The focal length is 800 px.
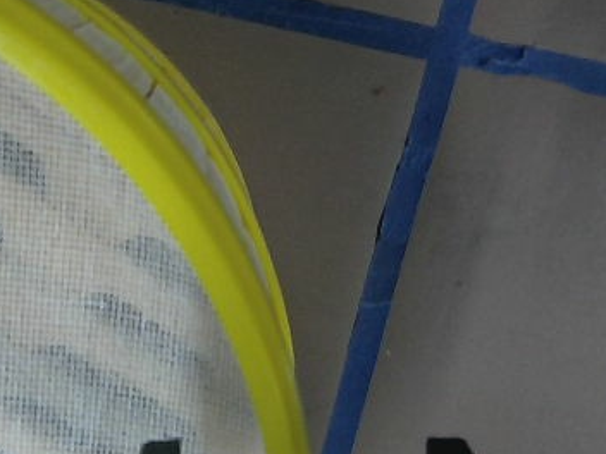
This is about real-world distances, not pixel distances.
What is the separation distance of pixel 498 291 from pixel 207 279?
0.529 ft

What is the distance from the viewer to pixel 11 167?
14.8 centimetres

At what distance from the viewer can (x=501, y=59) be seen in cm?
24.4

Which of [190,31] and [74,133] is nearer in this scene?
[74,133]

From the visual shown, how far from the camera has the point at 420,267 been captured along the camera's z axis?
0.259m

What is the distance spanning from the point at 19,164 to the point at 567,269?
18.3 cm

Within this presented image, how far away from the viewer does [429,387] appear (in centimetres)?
27.2

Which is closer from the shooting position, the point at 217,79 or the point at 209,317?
the point at 209,317

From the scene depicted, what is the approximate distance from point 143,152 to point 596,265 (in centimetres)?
19.1

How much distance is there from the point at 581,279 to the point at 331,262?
82 millimetres

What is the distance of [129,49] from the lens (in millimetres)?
141

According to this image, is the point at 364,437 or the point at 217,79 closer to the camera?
the point at 217,79

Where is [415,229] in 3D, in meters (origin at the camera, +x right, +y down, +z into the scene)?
(0.035, 0.001, 0.256)

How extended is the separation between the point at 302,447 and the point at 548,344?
0.515 feet

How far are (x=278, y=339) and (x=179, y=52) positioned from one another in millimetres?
126

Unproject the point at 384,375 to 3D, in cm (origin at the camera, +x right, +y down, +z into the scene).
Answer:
(2.7, 4.9, 26.9)

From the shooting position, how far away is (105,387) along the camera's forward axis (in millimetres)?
165

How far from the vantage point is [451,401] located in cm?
27.4

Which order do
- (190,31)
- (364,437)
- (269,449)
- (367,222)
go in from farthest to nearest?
(364,437) > (367,222) > (190,31) > (269,449)

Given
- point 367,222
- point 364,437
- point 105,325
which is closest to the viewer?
point 105,325

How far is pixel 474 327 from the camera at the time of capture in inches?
10.54

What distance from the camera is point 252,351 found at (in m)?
0.129

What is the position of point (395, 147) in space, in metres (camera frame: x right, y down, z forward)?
(0.028, -0.025, 0.248)
